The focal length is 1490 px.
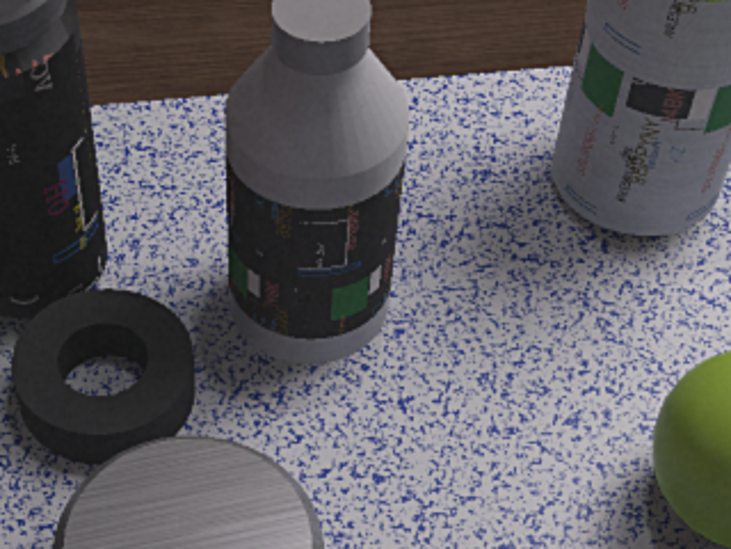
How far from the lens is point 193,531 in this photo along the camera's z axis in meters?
0.455

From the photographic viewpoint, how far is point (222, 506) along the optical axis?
46.1 centimetres

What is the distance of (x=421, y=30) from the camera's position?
1710mm

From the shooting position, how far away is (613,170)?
565 millimetres

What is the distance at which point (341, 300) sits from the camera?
1.701 feet

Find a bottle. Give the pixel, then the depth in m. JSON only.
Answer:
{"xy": [314, 179], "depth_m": 0.470}
